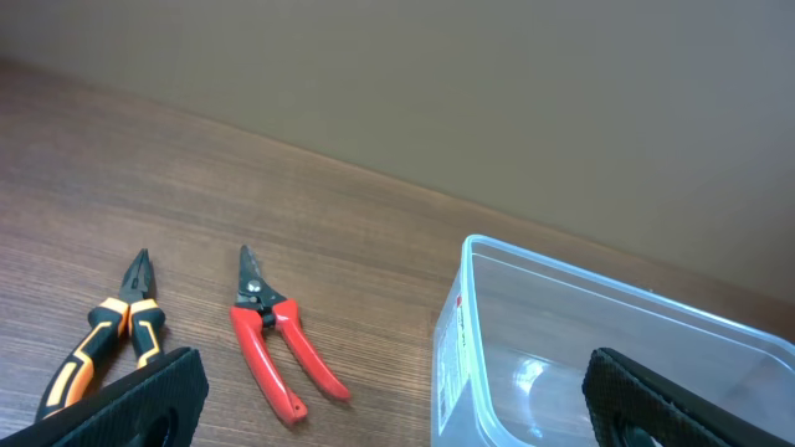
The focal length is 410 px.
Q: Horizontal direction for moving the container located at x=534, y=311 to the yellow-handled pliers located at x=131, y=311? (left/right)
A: left
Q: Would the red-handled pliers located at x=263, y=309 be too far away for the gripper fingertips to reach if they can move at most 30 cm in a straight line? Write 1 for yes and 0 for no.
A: 0
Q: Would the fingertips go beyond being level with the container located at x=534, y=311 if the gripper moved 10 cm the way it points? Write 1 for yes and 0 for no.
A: 0
